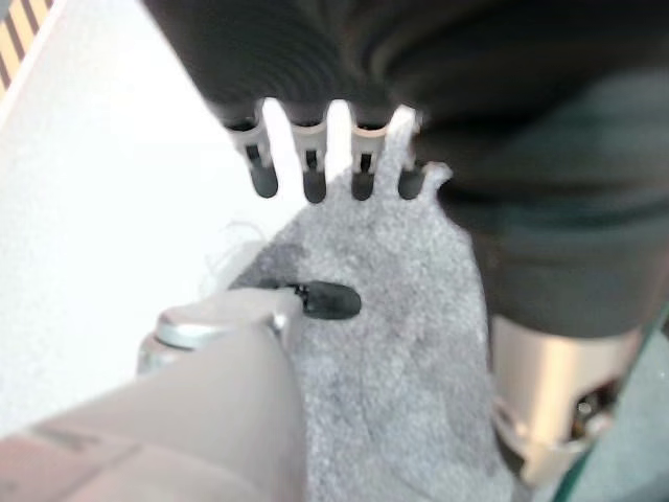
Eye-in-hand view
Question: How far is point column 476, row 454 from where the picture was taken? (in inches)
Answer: ~24.2 in

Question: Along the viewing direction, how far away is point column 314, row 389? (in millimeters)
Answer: ~610 mm

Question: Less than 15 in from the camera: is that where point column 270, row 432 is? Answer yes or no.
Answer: Yes

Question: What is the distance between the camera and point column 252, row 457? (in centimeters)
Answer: ~15.8 cm

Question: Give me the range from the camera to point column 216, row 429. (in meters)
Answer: ~0.157 m

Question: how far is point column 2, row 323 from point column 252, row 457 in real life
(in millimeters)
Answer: ~746 mm

